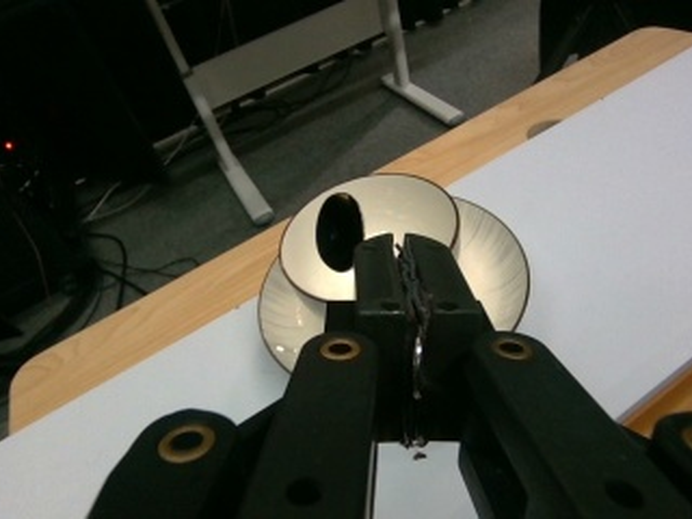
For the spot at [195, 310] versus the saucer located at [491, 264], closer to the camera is the saucer located at [491, 264].
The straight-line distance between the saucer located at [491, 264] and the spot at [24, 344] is 1.40 m.
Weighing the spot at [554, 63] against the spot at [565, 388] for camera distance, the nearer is the spot at [565, 388].
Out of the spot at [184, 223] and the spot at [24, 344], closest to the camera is the spot at [24, 344].
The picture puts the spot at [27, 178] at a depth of 1.44 m.
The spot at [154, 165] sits 1.58 m from the camera.
